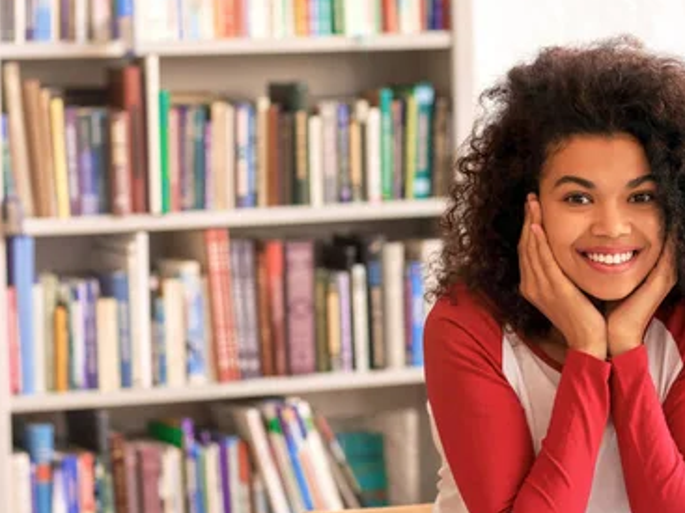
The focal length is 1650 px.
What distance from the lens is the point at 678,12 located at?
3.81m

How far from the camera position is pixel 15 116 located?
3.14 m

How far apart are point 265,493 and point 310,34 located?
0.93 meters

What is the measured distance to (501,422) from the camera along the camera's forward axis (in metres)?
1.89

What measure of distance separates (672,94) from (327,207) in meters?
1.47

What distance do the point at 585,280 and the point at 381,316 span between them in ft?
4.96

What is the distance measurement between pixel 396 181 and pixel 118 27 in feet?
2.14

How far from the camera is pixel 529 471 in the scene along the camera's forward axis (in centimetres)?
190

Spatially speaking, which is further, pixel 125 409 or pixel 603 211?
pixel 125 409

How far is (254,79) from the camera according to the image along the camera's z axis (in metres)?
3.53

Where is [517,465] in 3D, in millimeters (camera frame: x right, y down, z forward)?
(201, 240, 1888)

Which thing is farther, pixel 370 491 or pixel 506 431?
pixel 370 491

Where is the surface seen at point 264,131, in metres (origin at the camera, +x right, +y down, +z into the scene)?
(-0.16, -0.25, 3.32)

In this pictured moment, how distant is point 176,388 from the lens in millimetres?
3251

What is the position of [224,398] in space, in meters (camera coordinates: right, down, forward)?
(-0.25, 0.30, 3.43)

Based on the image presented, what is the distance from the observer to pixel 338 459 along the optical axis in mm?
3388

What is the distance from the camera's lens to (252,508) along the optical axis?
132 inches

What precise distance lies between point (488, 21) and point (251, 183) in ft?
2.42

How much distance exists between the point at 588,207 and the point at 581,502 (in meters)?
0.34

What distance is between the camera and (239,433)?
133 inches
